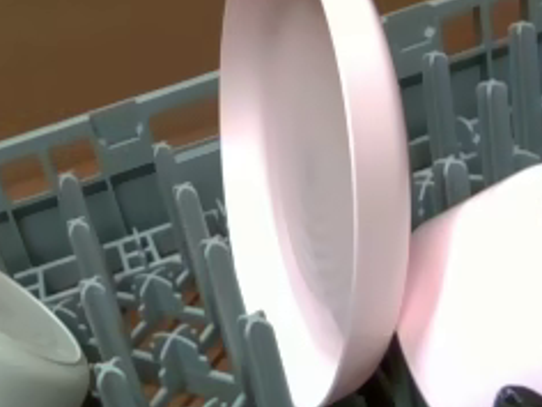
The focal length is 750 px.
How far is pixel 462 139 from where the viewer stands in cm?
48.0

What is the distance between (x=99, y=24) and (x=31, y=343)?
1.203 feet

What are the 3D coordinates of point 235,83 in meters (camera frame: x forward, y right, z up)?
(0.367, -0.018, 0.059)

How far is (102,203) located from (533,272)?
279mm

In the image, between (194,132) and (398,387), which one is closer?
(398,387)

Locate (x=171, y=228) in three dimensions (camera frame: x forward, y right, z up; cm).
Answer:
(45.5, -6.2, -1.5)

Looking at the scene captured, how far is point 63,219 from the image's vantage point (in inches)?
17.11

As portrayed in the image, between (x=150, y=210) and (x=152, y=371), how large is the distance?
0.124m

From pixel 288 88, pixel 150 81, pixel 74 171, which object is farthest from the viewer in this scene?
pixel 150 81

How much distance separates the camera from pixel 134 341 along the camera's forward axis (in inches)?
15.00

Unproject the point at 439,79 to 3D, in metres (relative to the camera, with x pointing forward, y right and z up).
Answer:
(0.468, 0.098, 0.075)

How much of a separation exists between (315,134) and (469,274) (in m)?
0.117

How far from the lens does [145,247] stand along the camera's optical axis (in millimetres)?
451

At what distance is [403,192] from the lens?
214mm

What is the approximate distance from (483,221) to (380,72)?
0.203 feet

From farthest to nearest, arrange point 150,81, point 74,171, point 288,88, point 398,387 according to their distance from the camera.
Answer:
point 150,81 > point 74,171 > point 288,88 > point 398,387

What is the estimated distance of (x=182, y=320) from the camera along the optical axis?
0.394 m

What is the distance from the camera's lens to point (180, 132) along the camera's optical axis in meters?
0.447

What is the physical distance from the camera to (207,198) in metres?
0.451

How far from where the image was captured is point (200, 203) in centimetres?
41.3

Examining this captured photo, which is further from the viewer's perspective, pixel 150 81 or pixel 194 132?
pixel 150 81

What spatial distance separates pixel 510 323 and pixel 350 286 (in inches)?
1.76
